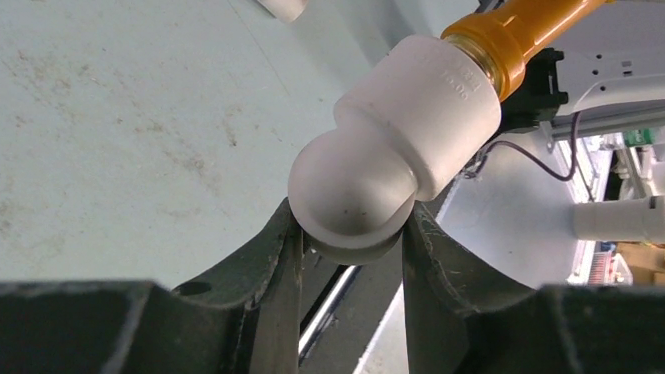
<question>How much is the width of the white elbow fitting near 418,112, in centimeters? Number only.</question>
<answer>3.4</answer>
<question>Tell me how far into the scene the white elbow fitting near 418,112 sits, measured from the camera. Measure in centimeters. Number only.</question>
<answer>10.3</answer>
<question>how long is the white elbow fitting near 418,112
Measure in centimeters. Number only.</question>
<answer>6.0</answer>
